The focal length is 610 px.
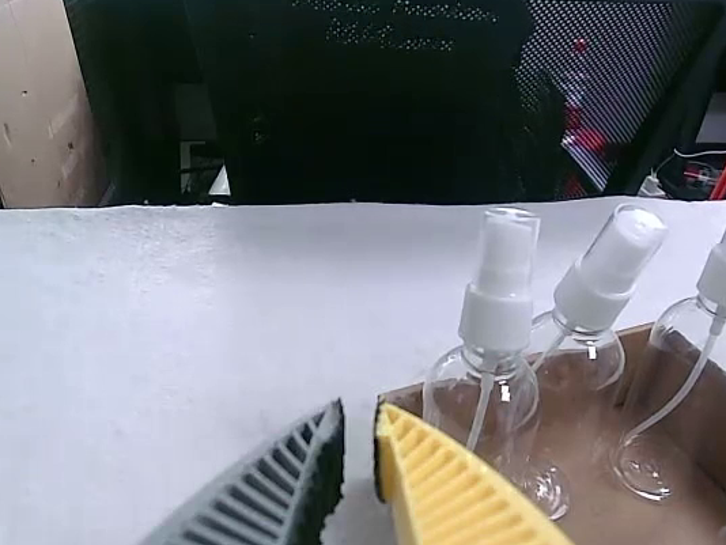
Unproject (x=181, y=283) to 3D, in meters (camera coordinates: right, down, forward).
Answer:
(-0.124, 0.008, 0.428)

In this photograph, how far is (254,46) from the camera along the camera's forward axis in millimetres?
534

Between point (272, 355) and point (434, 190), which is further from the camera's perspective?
point (434, 190)

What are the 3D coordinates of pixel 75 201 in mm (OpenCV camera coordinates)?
(-592, -145, 1302)

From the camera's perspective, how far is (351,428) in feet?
1.052

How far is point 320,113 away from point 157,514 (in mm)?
400

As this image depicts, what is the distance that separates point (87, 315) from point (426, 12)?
0.339m

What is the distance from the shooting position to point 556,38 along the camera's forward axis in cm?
51.1

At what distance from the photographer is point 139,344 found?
37.6 cm

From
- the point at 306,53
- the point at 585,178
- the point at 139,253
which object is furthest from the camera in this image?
the point at 585,178

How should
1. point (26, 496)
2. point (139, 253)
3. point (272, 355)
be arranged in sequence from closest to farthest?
point (26, 496)
point (272, 355)
point (139, 253)

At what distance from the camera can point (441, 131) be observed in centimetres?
58.8

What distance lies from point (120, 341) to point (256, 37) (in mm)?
287

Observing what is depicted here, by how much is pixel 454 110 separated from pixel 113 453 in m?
0.412

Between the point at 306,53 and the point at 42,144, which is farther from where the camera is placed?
the point at 42,144

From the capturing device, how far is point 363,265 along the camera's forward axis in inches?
17.64

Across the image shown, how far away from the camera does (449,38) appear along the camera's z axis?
20.28 inches

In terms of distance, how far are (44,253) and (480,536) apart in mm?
446

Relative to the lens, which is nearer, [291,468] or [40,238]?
[291,468]

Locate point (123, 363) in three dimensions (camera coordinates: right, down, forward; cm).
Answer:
(-13.9, 5.3, 36.2)

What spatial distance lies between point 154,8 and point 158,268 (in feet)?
4.344

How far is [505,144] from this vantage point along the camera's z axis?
23.61 inches

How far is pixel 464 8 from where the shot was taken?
1.607 feet
